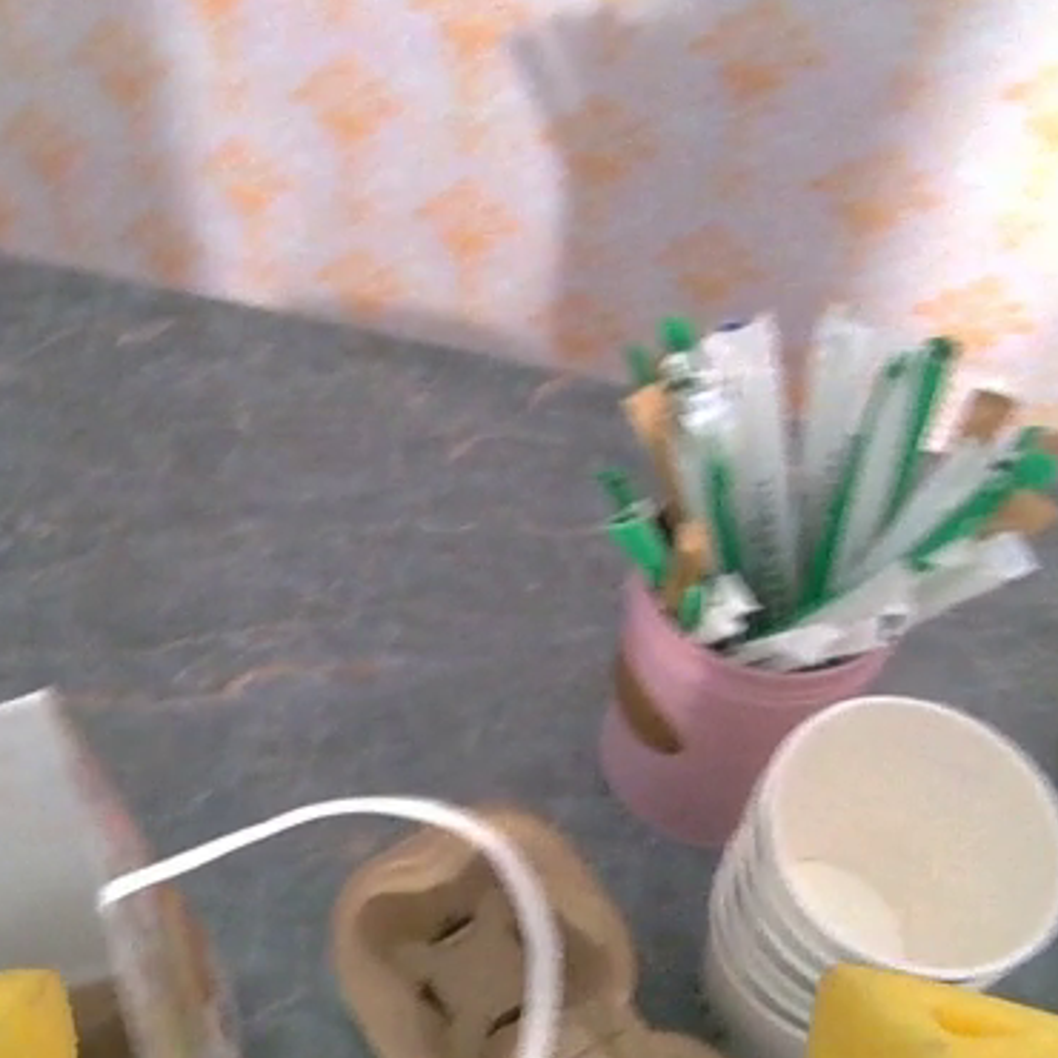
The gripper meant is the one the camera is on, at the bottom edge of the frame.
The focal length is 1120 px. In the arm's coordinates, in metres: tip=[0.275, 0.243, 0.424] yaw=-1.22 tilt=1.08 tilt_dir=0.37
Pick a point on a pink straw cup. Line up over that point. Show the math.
Pink straw cup: pixel (742, 724)
Where the gripper would land: below the image
Offset right in the image ≈ 0.106 m
Offset up in the image ≈ 0.189 m
Image right, in the arm's axes = (cos(yaw), sin(yaw)) = (cos(-1.22), sin(-1.22)) = (0.344, -0.939)
Image up, in the arm's axes = (-sin(yaw), cos(yaw)) = (0.939, 0.344)
Move = offset right × image right + offset up × image up = 0.106 × (0.344, -0.939) + 0.189 × (0.939, 0.344) = (0.214, -0.035) m
Target = tip + move = (0.275, 0.243) + (0.214, -0.035) = (0.489, 0.208) m
Length of the move = √(0.214² + (-0.035)²) = 0.217 m
Already lined up (within 0.02 m)? 0.217 ≥ 0.02, so no
